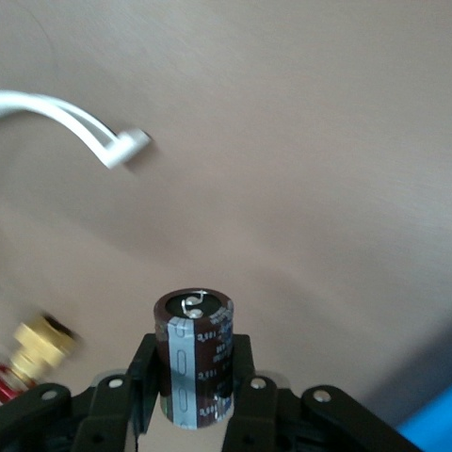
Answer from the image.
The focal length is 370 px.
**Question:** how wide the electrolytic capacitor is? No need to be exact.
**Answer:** 27 millimeters

